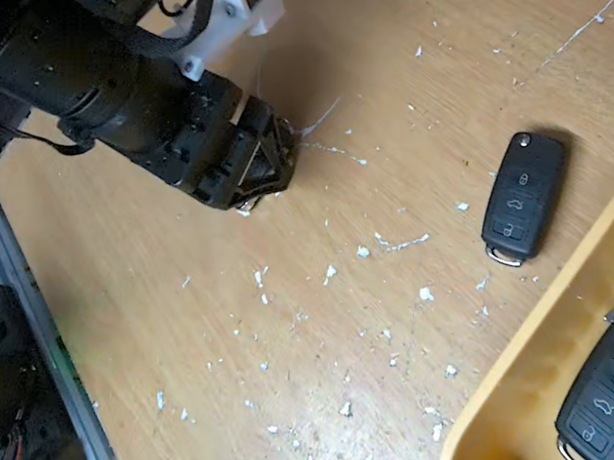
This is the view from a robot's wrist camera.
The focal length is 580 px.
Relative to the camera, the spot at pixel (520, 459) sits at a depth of 11.8 inches.
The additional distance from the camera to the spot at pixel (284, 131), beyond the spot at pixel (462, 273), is 3.1 inches.
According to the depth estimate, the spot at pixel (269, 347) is 15.7 inches from the camera.
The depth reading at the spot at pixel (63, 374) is 20.1 inches.
